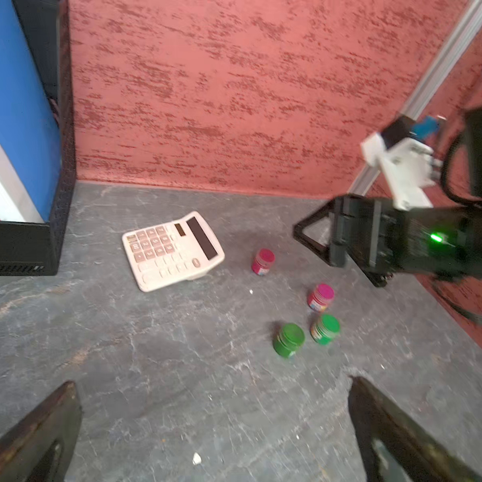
By how much should the gripper move forward to bring its tips level with the paint jars?
(A) 163 millimeters
(B) 307 millimeters
(C) 87 millimeters
(D) 46 millimeters
B
How far apart sideways are the gripper tips and the calculator, and in what direction?
(A) left: 69 millimeters
(B) right: 69 millimeters
A
Relative to my gripper, is the paint jars on the left or the right?
(A) right
(B) left
A
Along the tool's pointing axis, how far past the tip is the calculator?
(A) 333 millimeters
(B) 2195 millimeters
(C) 1170 millimeters
(D) 624 millimeters
A
